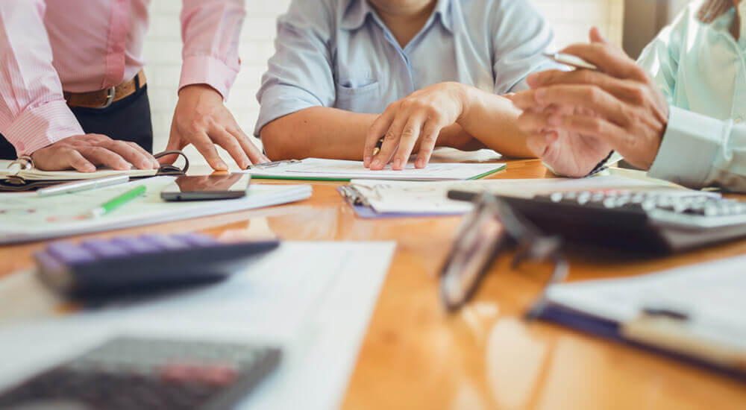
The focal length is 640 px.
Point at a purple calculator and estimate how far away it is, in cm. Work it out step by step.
Location: (142, 262)
Edge pixels: (39, 271), (278, 244)
Size in pixels = √((278 - 39)² + (271 - 244)²) = 241 px
True size ≈ 13.3 cm
Depth = focal length · true size / size in pixels = 640 · 13.3 / 241 = 35.3 cm
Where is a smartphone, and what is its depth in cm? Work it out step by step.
Location: (207, 187)
Edge pixels: (160, 192), (250, 182)
Size in pixels = √((250 - 160)² + (192 - 182)²) = 91 px
True size ≈ 9.0 cm
Depth = focal length · true size / size in pixels = 640 · 9.0 / 91 = 63.3 cm
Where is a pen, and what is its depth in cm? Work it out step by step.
Location: (83, 185)
Edge pixels: (36, 193), (129, 177)
Size in pixels = √((129 - 36)² + (193 - 177)²) = 94 px
True size ≈ 9.6 cm
Depth = focal length · true size / size in pixels = 640 · 9.6 / 94 = 65.4 cm
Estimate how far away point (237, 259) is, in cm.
36.7
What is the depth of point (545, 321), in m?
0.342
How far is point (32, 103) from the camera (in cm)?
94.7
